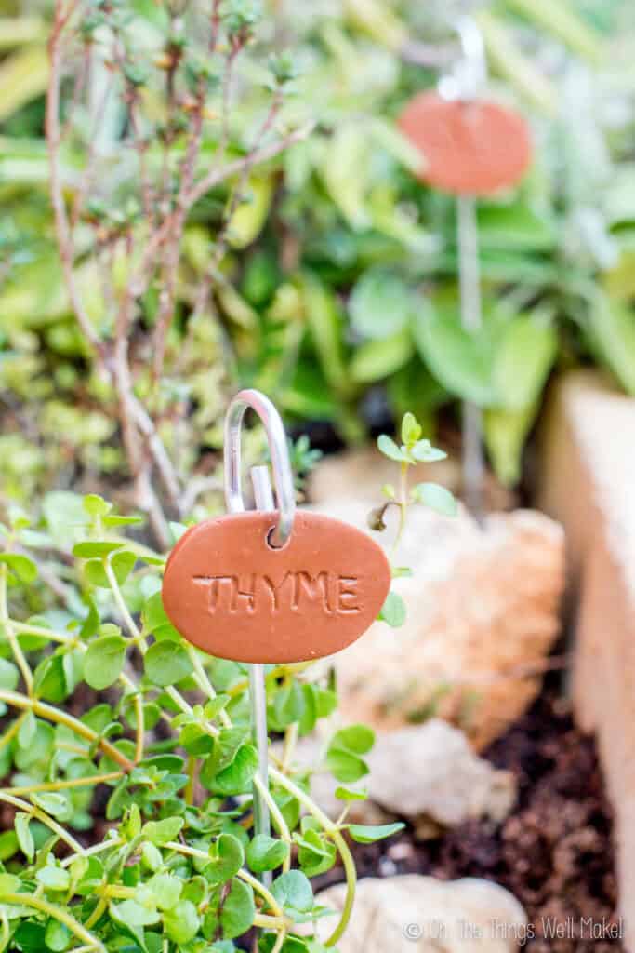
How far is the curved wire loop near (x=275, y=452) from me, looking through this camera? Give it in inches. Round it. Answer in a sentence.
In camera coordinates, the curved wire loop near (x=275, y=452) has a depth of 11 in.
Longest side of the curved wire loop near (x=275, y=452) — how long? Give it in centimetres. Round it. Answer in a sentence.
Judging from the image, the curved wire loop near (x=275, y=452) is about 3 cm long.
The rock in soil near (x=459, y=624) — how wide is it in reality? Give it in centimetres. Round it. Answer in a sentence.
In reality, the rock in soil near (x=459, y=624) is 9 cm wide.
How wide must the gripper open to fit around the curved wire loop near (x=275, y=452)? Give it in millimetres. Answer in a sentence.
The curved wire loop near (x=275, y=452) is roughly 13 mm across.
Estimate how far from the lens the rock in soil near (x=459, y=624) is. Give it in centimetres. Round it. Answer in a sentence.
The camera sees the rock in soil near (x=459, y=624) at a depth of 49 cm.
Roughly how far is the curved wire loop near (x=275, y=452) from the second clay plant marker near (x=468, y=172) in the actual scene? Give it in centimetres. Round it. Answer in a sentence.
Measured in 3D, the distance from the curved wire loop near (x=275, y=452) to the second clay plant marker near (x=468, y=172) is 30 cm.
